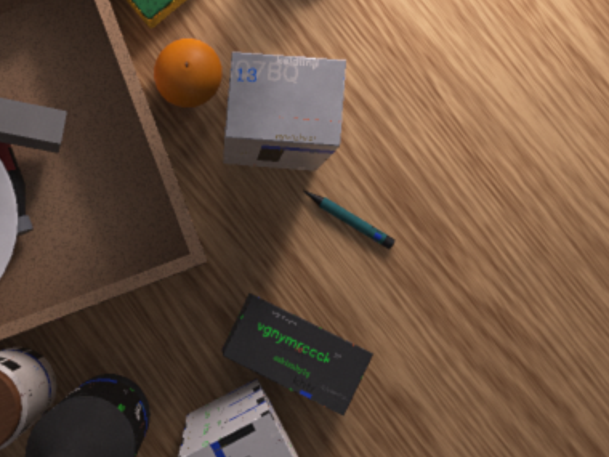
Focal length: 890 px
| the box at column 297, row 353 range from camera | 75 cm |
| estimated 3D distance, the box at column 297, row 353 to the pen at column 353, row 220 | 14 cm |
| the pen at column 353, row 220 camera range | 83 cm |
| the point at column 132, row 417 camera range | 68 cm |
